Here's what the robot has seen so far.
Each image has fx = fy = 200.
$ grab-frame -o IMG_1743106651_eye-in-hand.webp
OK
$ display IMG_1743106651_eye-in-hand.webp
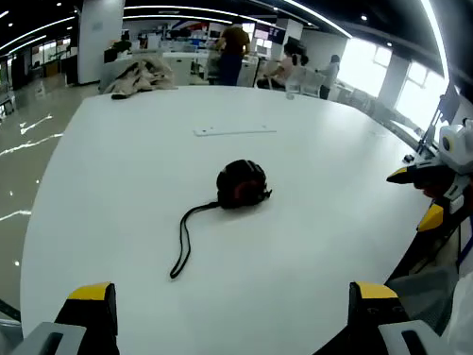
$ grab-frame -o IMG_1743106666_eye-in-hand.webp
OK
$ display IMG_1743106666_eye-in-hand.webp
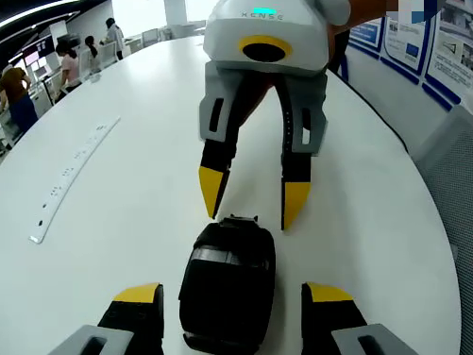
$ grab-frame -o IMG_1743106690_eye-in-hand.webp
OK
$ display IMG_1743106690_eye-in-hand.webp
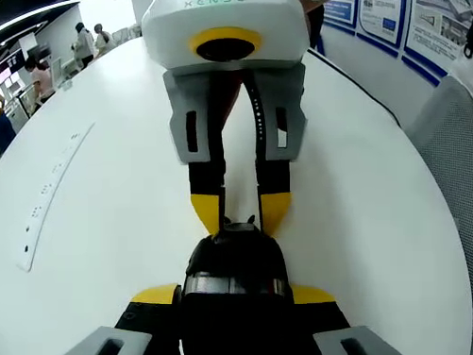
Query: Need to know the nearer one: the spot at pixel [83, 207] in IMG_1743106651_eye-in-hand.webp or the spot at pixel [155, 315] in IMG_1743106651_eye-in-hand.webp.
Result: The spot at pixel [155, 315] in IMG_1743106651_eye-in-hand.webp.
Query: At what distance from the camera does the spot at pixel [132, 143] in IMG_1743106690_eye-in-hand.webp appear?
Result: About 257 mm.
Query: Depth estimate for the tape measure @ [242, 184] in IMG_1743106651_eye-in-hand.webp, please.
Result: About 339 mm.
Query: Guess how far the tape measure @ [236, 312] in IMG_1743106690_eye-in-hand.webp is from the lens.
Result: About 61 mm.
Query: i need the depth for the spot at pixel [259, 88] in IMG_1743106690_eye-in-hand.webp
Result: About 116 mm.
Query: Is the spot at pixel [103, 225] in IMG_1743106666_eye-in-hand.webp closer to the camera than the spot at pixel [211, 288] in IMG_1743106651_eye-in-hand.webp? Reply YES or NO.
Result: YES.
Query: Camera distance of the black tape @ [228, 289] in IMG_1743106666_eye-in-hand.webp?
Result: About 72 mm.
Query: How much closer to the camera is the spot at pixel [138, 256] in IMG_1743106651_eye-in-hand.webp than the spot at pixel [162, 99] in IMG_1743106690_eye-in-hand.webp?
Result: 75 mm.
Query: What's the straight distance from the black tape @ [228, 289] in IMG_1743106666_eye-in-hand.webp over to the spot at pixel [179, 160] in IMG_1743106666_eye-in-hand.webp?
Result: About 210 mm.
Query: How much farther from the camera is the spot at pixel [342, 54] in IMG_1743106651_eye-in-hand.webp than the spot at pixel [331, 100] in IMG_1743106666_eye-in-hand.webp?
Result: 4021 mm.
